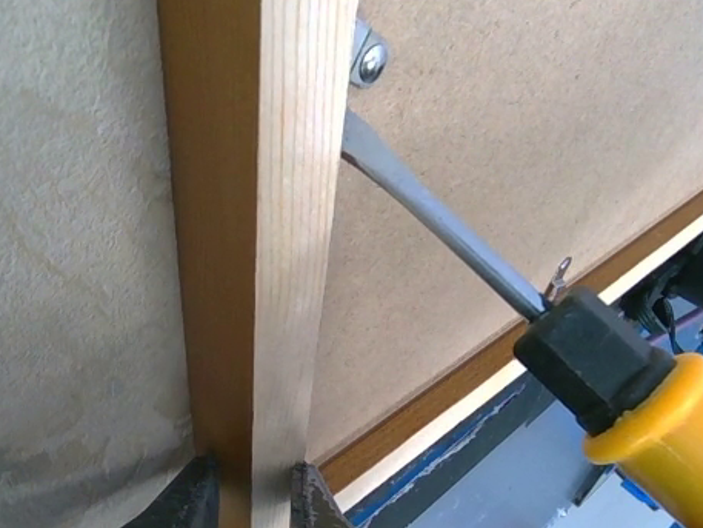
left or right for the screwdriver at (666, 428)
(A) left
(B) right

(B)

